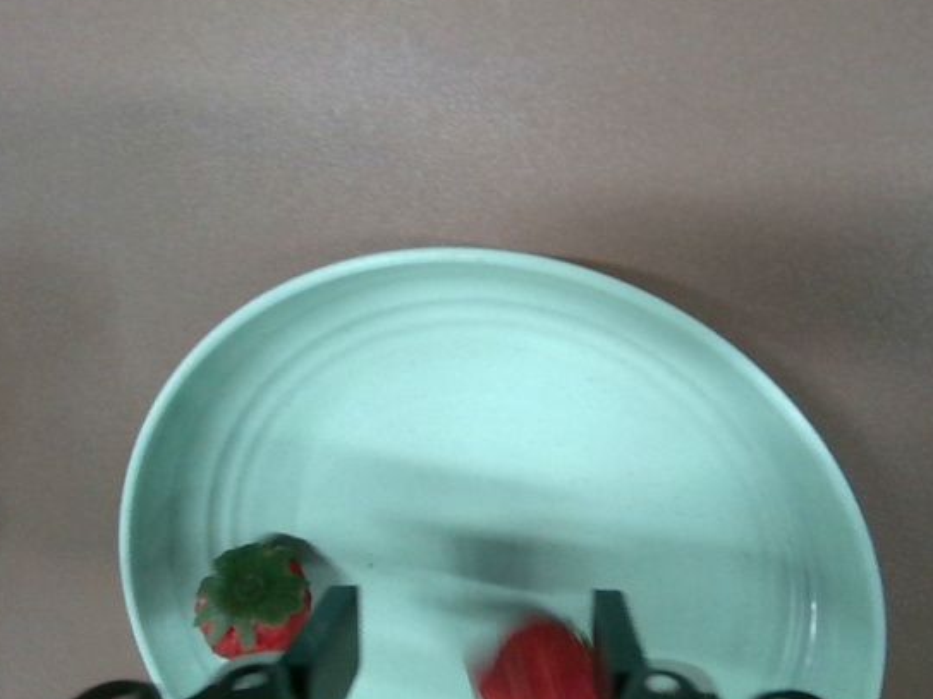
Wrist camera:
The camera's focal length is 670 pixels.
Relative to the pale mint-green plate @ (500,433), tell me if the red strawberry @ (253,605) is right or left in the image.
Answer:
Left
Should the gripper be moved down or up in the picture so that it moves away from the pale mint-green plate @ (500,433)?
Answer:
Down
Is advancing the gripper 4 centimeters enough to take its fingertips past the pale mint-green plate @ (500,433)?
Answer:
Yes
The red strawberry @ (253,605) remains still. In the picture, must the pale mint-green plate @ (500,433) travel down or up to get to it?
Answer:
Down
